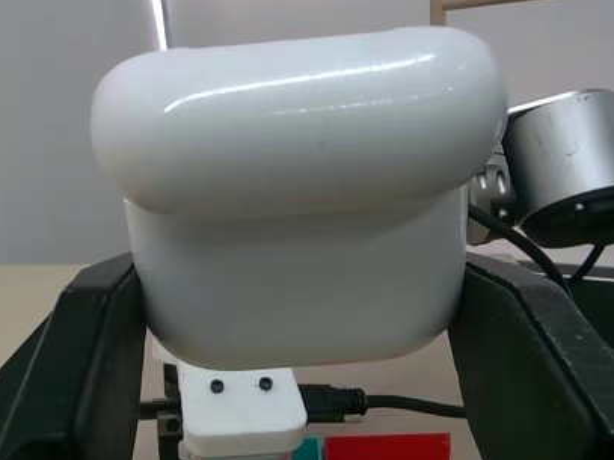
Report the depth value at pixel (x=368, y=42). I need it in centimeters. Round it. 8
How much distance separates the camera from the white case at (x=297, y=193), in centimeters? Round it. 7
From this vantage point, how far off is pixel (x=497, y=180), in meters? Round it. 0.31
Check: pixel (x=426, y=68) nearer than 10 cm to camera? yes
